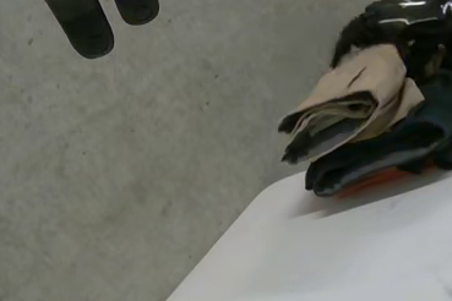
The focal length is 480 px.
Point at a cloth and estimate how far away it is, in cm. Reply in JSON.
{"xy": [364, 96], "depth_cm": 56.9}
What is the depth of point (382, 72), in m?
0.584
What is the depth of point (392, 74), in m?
0.586
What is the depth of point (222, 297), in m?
0.644
